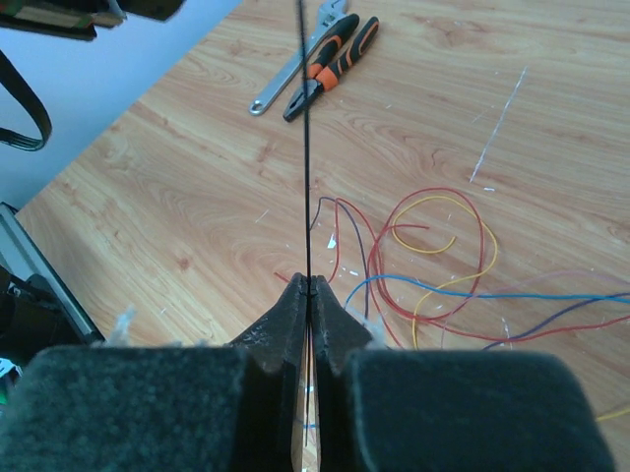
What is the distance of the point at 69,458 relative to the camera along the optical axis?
0.03 meters

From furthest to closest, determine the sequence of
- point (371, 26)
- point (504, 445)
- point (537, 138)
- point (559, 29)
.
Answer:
1. point (371, 26)
2. point (559, 29)
3. point (537, 138)
4. point (504, 445)

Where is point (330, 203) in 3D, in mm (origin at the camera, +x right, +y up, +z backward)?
(20, 33, -415)

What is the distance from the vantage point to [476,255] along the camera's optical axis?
33.6 cm

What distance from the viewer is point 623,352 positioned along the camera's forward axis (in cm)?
26.8

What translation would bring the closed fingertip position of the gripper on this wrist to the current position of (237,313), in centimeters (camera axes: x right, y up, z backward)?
(-6.8, -6.0, -23.3)

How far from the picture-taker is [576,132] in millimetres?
366

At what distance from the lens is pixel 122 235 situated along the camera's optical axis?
0.49 metres

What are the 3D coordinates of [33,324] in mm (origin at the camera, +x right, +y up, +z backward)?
(-295, -96, -402)

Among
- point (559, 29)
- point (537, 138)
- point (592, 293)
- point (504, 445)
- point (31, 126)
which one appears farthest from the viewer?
point (31, 126)

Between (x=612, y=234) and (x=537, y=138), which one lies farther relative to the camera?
(x=537, y=138)

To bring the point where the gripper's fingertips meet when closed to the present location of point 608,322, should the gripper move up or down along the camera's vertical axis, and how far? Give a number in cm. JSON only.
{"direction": "down", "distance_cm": 4.5}

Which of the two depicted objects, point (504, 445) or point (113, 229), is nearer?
point (504, 445)

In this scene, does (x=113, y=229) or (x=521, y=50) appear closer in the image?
(x=521, y=50)

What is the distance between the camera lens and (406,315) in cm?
32.9

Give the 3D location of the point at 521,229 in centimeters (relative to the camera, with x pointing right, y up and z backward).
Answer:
(18.4, 0.3, -33.5)

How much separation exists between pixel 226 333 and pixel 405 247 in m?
0.19

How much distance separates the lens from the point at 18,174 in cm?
62.1

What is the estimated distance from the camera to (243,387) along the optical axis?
33mm

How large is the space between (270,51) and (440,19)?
255mm

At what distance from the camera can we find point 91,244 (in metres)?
0.50

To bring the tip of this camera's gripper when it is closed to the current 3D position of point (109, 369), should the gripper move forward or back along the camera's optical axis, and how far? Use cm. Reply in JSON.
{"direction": "back", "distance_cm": 11.6}

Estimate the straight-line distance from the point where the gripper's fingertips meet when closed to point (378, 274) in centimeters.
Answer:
21.8

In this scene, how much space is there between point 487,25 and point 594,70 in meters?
0.14

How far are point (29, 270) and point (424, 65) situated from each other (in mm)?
590

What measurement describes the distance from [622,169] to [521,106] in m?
0.12

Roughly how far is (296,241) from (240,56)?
381mm
